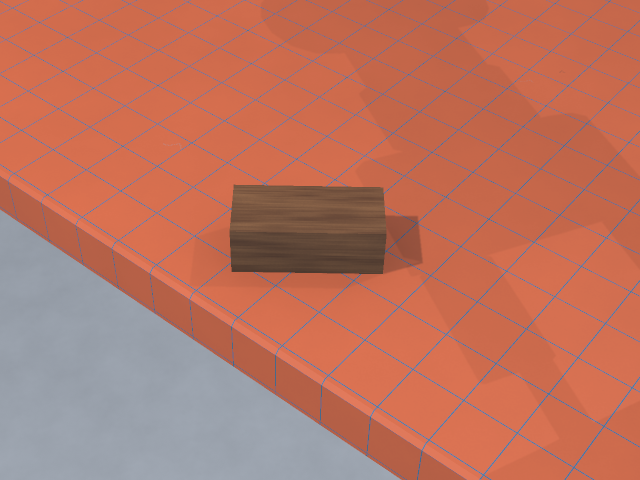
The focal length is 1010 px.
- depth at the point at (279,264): 17.1 inches.
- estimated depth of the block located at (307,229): 16.6 inches.
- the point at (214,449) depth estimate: 49.5 inches.
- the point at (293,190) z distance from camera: 17.3 inches.
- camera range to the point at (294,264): 17.1 inches.
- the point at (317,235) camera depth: 16.6 inches.
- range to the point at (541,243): 17.9 inches.
